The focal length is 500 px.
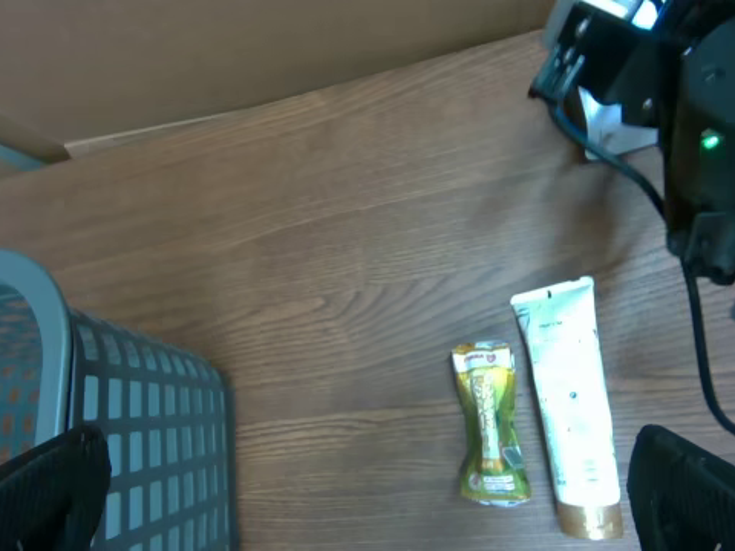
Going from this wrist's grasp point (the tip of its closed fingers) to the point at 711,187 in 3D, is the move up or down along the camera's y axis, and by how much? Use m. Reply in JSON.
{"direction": "up", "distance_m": 0.072}

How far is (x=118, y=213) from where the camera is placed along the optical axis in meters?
0.63

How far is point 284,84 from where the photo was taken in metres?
0.61

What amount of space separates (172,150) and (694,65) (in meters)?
0.58

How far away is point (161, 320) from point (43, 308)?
1.026 ft

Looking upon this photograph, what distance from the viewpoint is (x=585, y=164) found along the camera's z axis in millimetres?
499

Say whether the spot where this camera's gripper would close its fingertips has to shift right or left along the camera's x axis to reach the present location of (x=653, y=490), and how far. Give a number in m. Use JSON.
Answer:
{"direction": "right", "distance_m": 0.049}

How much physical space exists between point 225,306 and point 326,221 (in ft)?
0.49

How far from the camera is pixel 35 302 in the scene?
275mm

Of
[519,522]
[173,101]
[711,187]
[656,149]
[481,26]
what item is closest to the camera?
[711,187]

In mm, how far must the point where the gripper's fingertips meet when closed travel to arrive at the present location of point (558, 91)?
290

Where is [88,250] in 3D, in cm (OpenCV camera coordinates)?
(-35.8, -3.2, 62.9)

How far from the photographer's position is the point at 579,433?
40.6 cm

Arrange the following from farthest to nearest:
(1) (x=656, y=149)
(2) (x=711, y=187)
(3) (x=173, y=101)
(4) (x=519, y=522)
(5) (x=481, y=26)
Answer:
(3) (x=173, y=101), (5) (x=481, y=26), (1) (x=656, y=149), (4) (x=519, y=522), (2) (x=711, y=187)

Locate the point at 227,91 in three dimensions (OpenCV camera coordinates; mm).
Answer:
(-176, -232, 622)

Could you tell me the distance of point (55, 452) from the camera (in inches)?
3.00

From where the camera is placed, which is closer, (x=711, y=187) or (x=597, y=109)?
(x=711, y=187)

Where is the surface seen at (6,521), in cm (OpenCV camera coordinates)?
(-4.9, 3.4, 6.6)

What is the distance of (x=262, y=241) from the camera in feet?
1.87

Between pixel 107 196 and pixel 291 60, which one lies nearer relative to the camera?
pixel 291 60

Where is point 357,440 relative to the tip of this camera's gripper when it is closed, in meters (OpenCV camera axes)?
(-0.008, 0.129, 0.396)

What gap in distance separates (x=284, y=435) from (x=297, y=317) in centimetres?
12.3

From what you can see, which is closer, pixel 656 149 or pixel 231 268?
pixel 656 149

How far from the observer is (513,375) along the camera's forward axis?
0.44 meters

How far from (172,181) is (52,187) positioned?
19.1cm

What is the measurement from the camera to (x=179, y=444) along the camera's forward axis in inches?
15.73

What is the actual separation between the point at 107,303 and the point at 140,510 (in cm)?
33.9
